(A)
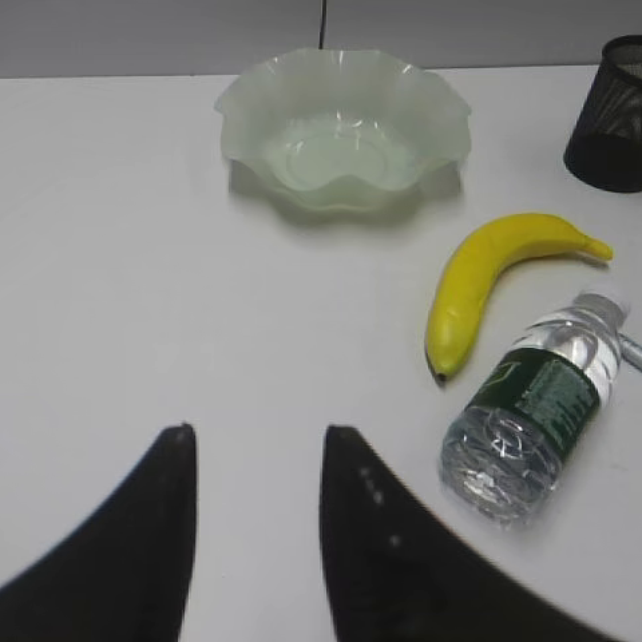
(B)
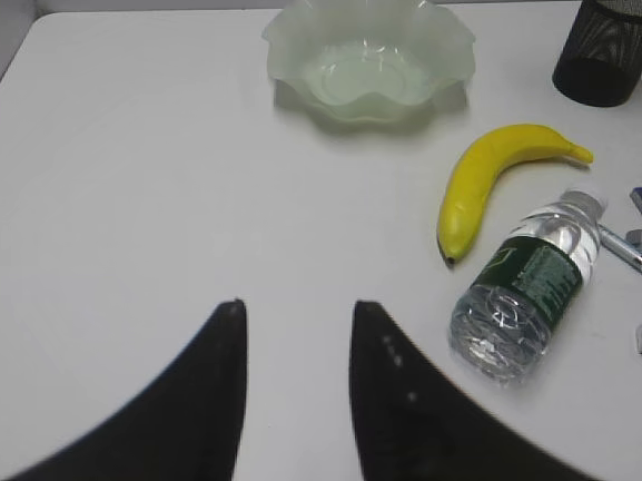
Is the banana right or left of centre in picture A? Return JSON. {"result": "right"}
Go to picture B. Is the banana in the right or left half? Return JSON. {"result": "right"}
